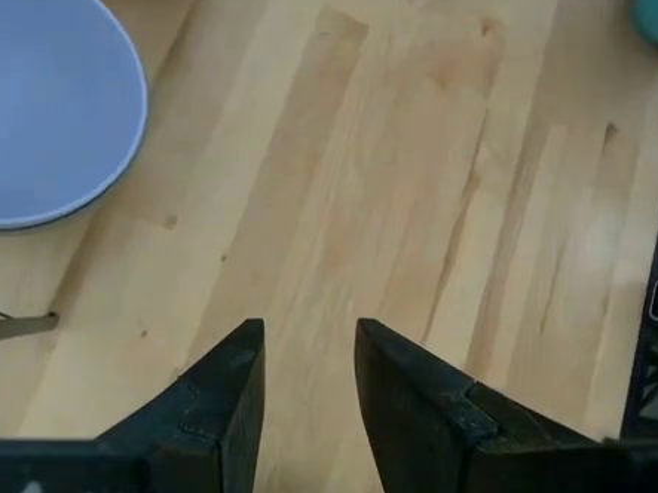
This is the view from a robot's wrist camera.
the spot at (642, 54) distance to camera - 58.2 centimetres.
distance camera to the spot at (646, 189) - 55.5 centimetres.
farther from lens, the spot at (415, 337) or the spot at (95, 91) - The spot at (415, 337).
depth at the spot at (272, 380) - 37.6 centimetres.
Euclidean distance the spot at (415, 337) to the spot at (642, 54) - 43.2 centimetres.
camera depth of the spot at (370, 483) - 39.1 centimetres.
